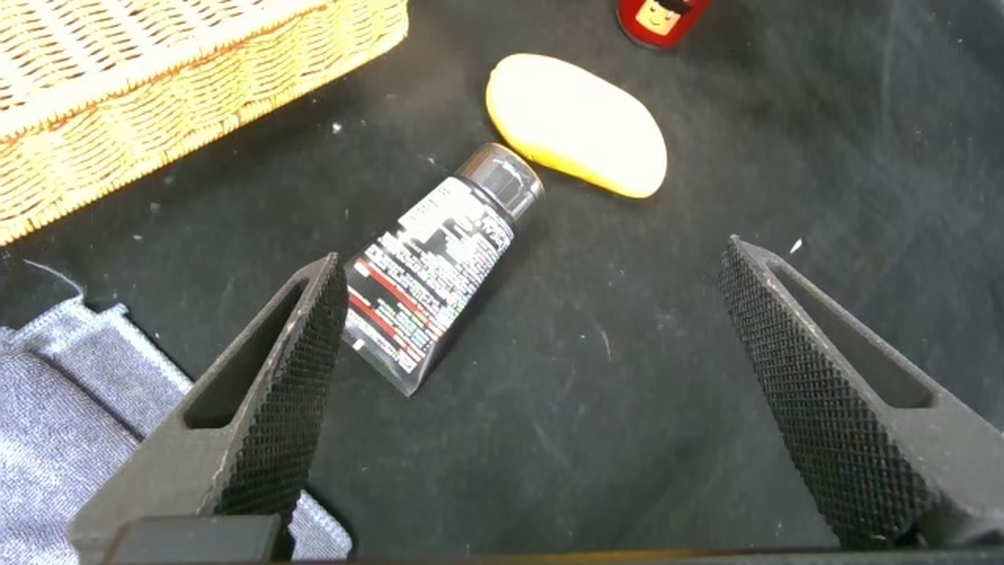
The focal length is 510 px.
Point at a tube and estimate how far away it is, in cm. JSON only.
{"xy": [416, 275], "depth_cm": 25.6}
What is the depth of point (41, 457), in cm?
19.3
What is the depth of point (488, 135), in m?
0.32
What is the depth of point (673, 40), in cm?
38.0
